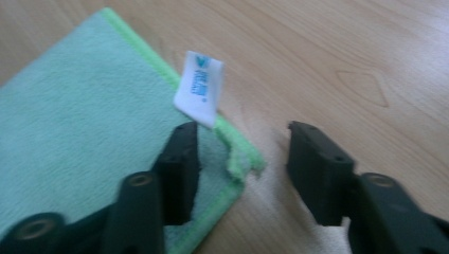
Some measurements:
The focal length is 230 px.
Would you mind estimating how wide the small white label is? (in cm)
1.8 centimeters
